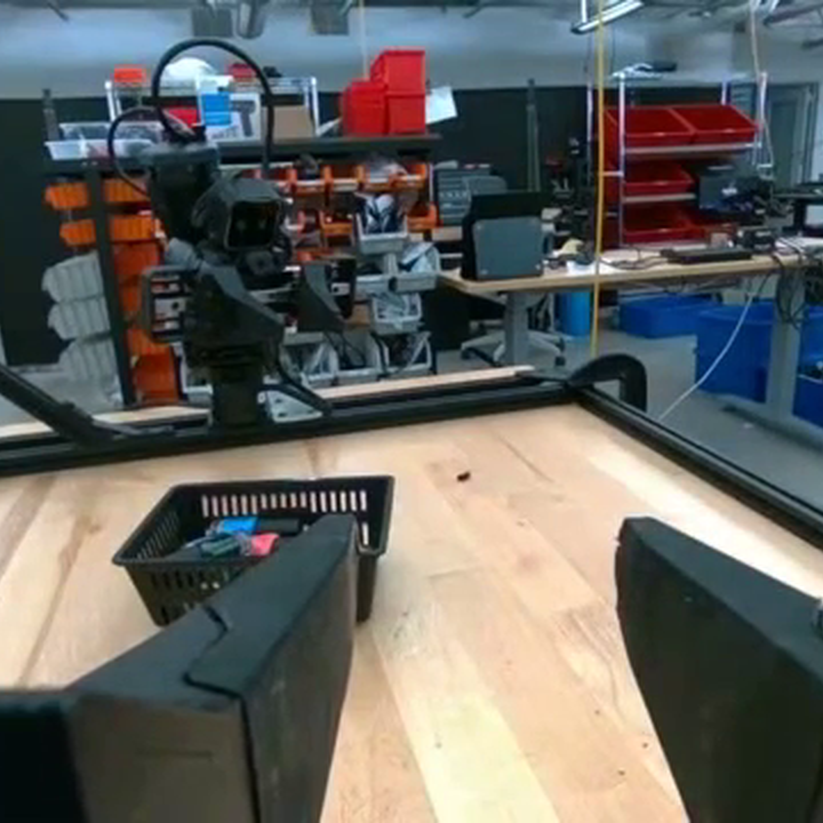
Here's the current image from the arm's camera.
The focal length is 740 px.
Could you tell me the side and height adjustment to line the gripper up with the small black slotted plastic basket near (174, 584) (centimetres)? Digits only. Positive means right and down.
[-14.8, 18.5]
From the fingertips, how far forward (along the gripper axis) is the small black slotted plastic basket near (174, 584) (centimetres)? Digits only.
26.9
